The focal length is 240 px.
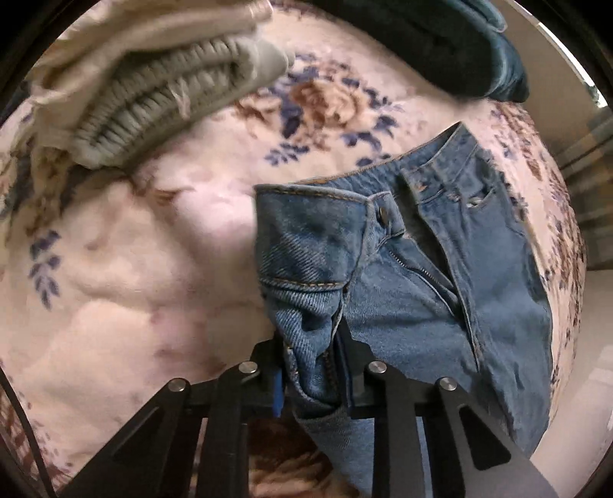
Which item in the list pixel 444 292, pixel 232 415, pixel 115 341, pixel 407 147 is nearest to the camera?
pixel 232 415

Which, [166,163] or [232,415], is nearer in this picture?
[232,415]

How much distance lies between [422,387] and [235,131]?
232 millimetres

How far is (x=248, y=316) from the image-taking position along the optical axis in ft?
0.51

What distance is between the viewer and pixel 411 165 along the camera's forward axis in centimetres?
19.7

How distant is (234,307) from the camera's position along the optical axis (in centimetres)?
15.5

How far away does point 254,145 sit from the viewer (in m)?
0.19

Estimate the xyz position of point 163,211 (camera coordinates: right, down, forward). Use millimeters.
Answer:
(-110, -38, 152)

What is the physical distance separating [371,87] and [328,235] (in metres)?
0.31

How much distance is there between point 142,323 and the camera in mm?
132

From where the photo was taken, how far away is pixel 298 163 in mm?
197

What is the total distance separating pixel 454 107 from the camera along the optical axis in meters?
0.32

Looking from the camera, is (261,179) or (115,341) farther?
(261,179)

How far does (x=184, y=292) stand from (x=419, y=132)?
33.4 cm

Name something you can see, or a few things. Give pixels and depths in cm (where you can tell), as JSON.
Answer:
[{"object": "folded beige ribbed knit garment", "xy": [160, 91]}, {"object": "dark teal velvet cushion", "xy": [460, 42]}, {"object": "floral blanket", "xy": [153, 268], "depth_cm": 14.2}]

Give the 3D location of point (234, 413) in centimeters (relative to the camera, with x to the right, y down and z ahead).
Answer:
(-2.0, 4.3, 5.3)

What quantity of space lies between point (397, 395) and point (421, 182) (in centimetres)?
19.5

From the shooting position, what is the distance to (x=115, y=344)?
0.12 meters
